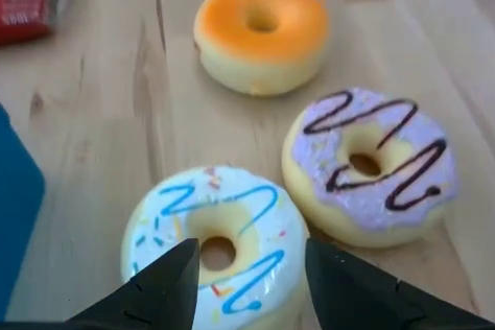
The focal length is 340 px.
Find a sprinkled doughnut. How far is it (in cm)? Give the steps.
Position in the image: (377, 137)
Opposite edges: (309, 105), (427, 228)
Size in pixels = √((427 − 309)² + (228 − 105)²) = 170 px
True size ≈ 7.8 cm
Distance from the camera = focal length × true size / size in pixels = 340 × 7.8 / 170 = 15.6 cm
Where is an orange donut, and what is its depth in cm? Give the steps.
Position in the image: (260, 37)
Opposite edges: (197, 47), (324, 47)
Size in pixels = 324 − 197 = 127 px
True size ≈ 7.2 cm
Distance from the camera = focal length × true size / size in pixels = 340 × 7.2 / 127 = 19.3 cm
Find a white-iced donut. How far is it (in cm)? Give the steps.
Position in the image: (214, 202)
Opposite edges: (157, 185), (288, 325)
Size in pixels = √((288 − 157)² + (325 − 185)²) = 192 px
True size ≈ 8.0 cm
Distance from the camera = focal length × true size / size in pixels = 340 × 8.0 / 192 = 14.2 cm
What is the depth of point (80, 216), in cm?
17.7
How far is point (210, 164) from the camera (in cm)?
18.8
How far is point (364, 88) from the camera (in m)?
0.208
